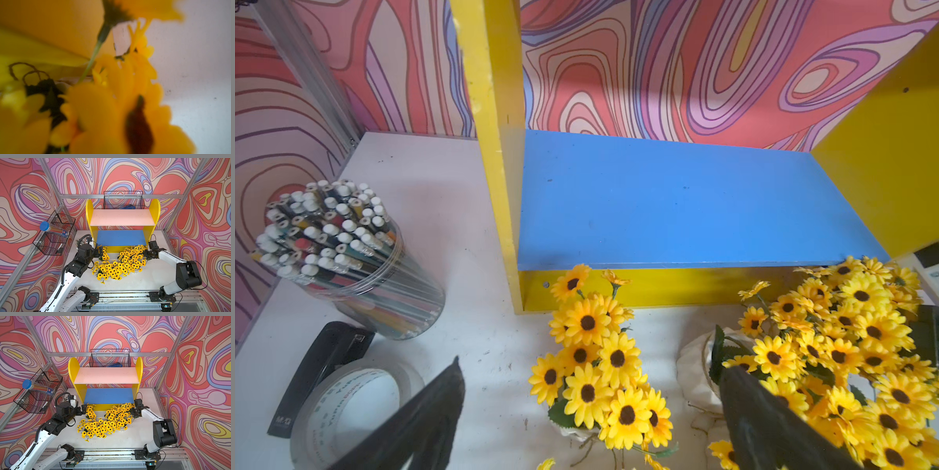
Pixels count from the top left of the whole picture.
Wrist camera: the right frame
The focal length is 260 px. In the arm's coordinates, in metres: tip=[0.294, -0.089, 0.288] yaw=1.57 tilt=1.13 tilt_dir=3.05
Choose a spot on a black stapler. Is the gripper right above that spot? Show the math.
Black stapler: at (323, 366)
Going straight down, the gripper lands at: (551, 419)
Error right in the image: about -0.237 m
Error up in the image: about 0.044 m
Image right, in the arm's axes = (cos(yaw), sin(yaw)) = (cos(1.57), sin(1.57)) = (0.001, 1.000)
Image up, in the arm's axes = (-sin(yaw), cos(yaw)) = (-1.000, 0.001)
Move = error right * image right + error up * image up = -0.237 * (0.001, 1.000) + 0.044 * (-1.000, 0.001) = (-0.044, -0.237) m
New position = tip + move = (0.294, -0.089) + (-0.044, -0.237) = (0.250, -0.326) m
Length of the move = sqrt((-0.044)^2 + (-0.237)^2) = 0.241 m
Lined up (within 0.02 m)? 0.241 >= 0.02, so no
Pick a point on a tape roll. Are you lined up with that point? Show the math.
Tape roll: at (351, 402)
Going straight down, the gripper lands at: (551, 419)
Error right in the image: about -0.217 m
Error up in the image: about 0.018 m
Image right, in the arm's axes = (cos(yaw), sin(yaw)) = (cos(1.57), sin(1.57)) = (0.001, 1.000)
Image up, in the arm's axes = (-sin(yaw), cos(yaw)) = (-1.000, 0.001)
Move = error right * image right + error up * image up = -0.217 * (0.001, 1.000) + 0.018 * (-1.000, 0.001) = (-0.018, -0.217) m
New position = tip + move = (0.294, -0.089) + (-0.018, -0.217) = (0.276, -0.306) m
Length of the move = sqrt((-0.018)^2 + (-0.217)^2) = 0.218 m
Lined up (within 0.02 m)? 0.218 >= 0.02, so no
